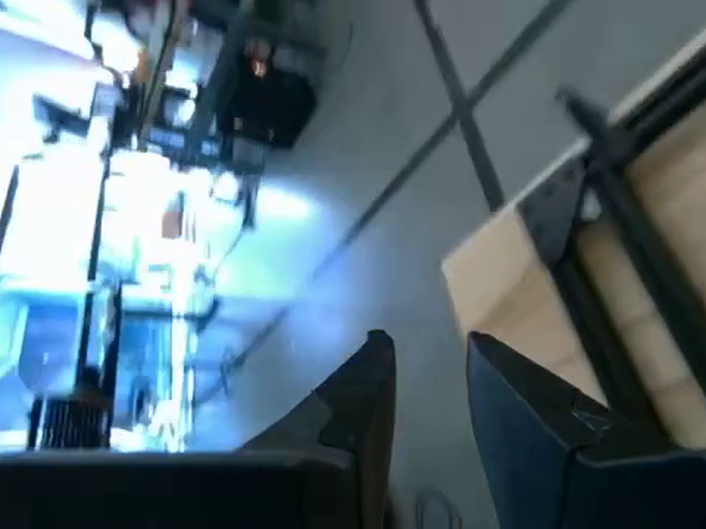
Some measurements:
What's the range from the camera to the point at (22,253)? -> 3.97 meters
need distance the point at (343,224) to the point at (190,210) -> 2.42 meters
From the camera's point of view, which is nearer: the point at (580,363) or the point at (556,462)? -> The point at (556,462)
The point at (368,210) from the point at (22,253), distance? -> 3.22 meters
